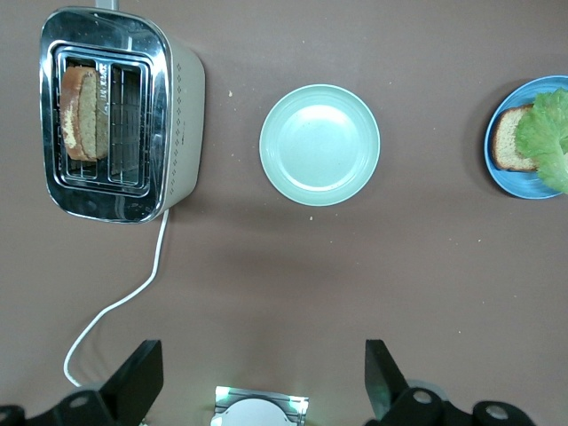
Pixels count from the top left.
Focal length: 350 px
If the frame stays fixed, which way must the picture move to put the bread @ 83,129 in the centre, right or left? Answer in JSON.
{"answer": "right"}

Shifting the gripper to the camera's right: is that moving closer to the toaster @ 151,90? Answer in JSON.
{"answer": "no"}

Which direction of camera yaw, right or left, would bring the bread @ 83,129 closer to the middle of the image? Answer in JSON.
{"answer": "left"}

